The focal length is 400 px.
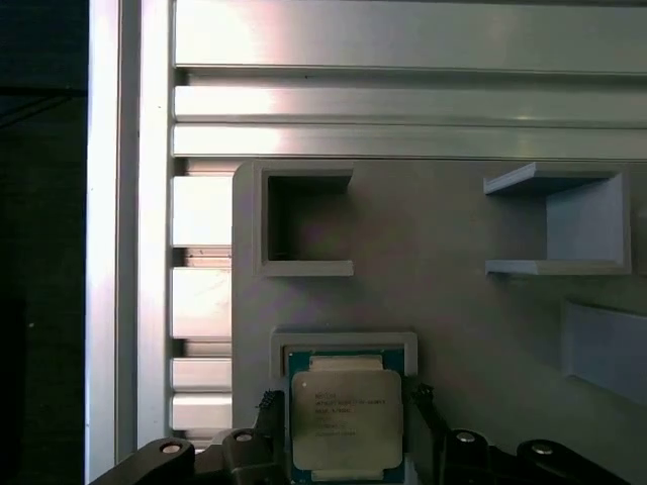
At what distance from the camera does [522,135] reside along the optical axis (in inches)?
6.89

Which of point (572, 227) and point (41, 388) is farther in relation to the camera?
point (41, 388)

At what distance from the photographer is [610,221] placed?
13.3 centimetres

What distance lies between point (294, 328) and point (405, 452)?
63mm

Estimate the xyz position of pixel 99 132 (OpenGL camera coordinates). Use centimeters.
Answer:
(-9.6, 4.9, -17.0)

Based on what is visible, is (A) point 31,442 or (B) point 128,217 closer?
(B) point 128,217

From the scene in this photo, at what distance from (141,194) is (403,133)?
0.117m

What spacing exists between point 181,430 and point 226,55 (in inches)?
6.48

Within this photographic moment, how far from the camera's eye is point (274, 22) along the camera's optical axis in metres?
0.174

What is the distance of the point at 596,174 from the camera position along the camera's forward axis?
13.3cm

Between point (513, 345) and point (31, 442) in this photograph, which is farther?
point (31, 442)

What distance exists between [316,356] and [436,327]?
0.171ft

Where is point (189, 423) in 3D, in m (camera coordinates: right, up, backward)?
(-0.057, -0.076, -0.171)

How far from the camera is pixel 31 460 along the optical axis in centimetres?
97.8

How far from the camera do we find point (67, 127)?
0.989 meters

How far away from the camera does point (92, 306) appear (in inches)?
6.67

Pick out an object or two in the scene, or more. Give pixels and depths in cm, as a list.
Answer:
- cpu (347, 414): 14.8 cm
- grey holder (455, 302): 16.8 cm

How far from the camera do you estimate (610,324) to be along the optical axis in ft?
0.473
